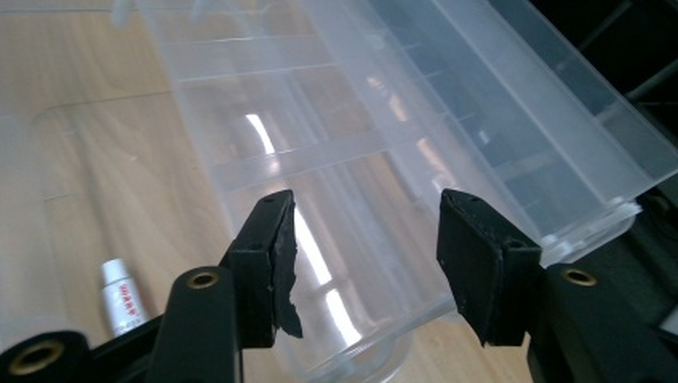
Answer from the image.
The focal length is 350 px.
Has the small white tube got more than 50 cm of space between it and the camera? True or false? Answer: False
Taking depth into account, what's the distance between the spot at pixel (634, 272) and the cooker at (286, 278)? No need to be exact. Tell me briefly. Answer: I don't see a cooker.
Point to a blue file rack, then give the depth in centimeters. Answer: I can't find the blue file rack in this picture.
How far away from the viewer does the spot at pixel (87, 39) sit? No need to be exact. Answer in a sentence. Answer: Measured from the camera, the spot at pixel (87, 39) is 36 cm away.
